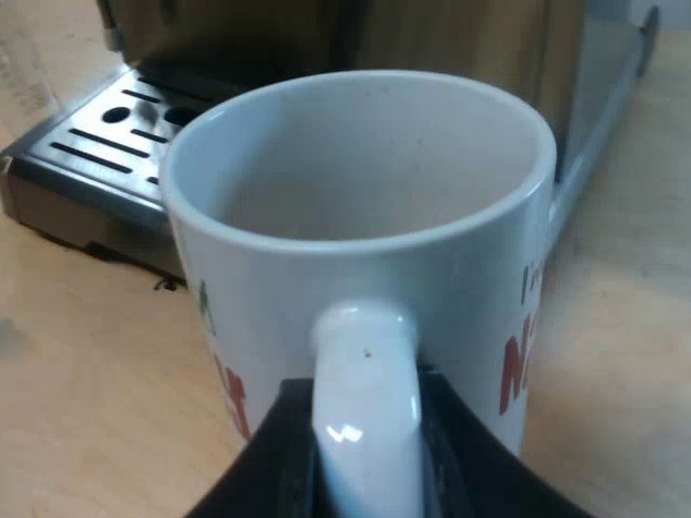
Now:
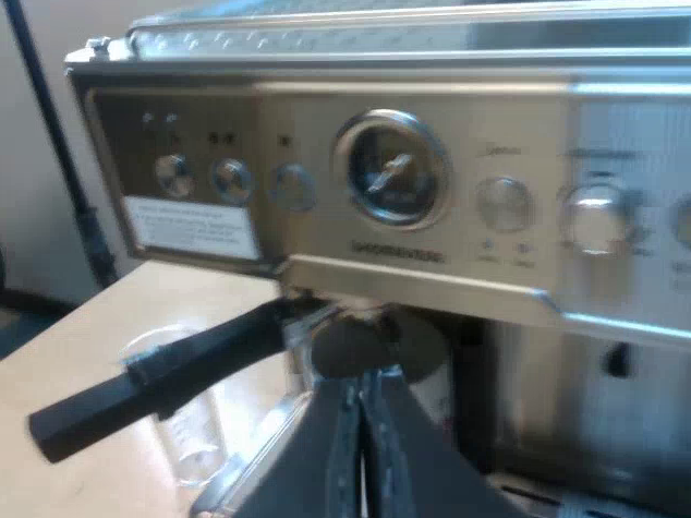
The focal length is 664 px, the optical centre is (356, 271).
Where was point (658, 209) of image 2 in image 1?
out of view
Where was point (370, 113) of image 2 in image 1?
out of view
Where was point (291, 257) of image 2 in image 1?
out of view
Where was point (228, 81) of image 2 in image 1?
out of view
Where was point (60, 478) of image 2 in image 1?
out of view
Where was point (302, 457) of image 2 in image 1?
on the gripper
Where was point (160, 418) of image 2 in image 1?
out of view
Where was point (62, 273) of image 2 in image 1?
out of view
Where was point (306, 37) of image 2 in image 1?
out of view
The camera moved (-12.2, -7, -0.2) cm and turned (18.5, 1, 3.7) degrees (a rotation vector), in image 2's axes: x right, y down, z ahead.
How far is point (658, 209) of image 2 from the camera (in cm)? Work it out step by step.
Same point in image 1: out of view, so can't triangulate
Estimated depth ≈ 20.8 cm
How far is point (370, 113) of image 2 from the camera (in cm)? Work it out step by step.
Same point in image 1: out of view, so can't triangulate
Estimated depth ≈ 24.0 cm
